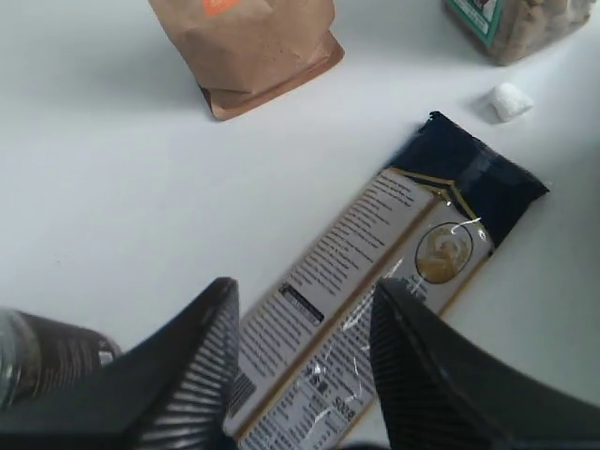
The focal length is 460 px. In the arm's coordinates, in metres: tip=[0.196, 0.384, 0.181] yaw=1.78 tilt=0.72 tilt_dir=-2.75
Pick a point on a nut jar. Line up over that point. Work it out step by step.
Nut jar: pixel (514, 19)
Spot straight below the gripper: (339, 358)
Offset right in the image ≈ 0.130 m
Offset up in the image ≈ 0.235 m
Image right, in the arm's axes = (cos(yaw), sin(yaw)) = (cos(1.78), sin(1.78)) = (-0.208, 0.978)
Image up, in the arm's axes = (-sin(yaw), cos(yaw)) = (-0.978, -0.208)
Move = offset right × image right + offset up × image up = 0.130 × (-0.208, 0.978) + 0.235 × (-0.978, -0.208) = (-0.257, 0.078) m
New position = tip + move = (0.196, 0.384) + (-0.257, 0.078) = (-0.061, 0.462) m
Length of the move = √((-0.257)² + 0.078²) = 0.269 m
Lined up before the move (within 0.02 m)? 0.269 ≥ 0.02, so no
